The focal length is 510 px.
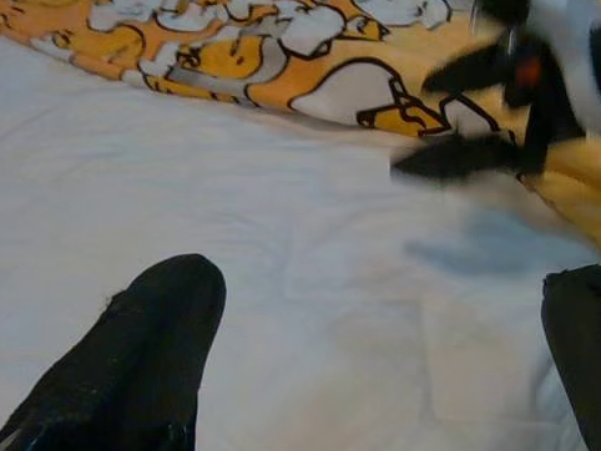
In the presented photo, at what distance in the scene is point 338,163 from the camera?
0.435 meters

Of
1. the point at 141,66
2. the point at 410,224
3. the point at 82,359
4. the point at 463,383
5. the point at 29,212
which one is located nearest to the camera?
the point at 82,359

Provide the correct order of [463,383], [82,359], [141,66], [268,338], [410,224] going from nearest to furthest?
[82,359]
[463,383]
[268,338]
[410,224]
[141,66]

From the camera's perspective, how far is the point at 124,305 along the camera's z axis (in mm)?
79

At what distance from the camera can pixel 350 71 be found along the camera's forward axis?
0.467 m

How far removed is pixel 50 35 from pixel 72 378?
2.664 ft

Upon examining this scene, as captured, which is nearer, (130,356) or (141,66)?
(130,356)

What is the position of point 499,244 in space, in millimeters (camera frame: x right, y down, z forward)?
(136, 13, 339)

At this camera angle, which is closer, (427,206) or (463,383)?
(463,383)

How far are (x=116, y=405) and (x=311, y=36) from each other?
1.611ft

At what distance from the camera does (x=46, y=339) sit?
34.6 cm

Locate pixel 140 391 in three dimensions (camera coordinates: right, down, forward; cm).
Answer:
(-2.1, 2.2, 6.7)

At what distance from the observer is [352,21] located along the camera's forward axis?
0.606 meters

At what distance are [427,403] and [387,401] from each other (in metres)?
0.022

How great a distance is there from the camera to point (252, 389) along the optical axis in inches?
11.46

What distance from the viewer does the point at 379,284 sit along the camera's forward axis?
1.090 feet

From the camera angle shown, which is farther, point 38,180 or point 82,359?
point 38,180

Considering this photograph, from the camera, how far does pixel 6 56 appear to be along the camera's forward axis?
74.2 centimetres

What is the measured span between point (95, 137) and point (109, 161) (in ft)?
0.183

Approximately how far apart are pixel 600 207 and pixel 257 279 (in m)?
0.240

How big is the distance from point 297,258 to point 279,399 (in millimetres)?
108

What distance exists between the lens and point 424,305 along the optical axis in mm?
313

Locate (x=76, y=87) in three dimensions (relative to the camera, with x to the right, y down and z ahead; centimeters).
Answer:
(-26.5, -16.3, 63.4)
